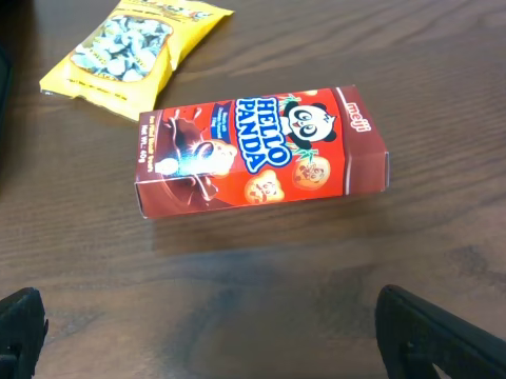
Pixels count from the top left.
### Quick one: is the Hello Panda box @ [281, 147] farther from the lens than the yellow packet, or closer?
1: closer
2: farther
1

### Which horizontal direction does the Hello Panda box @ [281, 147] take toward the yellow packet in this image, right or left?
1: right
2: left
2

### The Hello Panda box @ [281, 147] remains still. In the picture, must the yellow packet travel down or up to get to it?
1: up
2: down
2

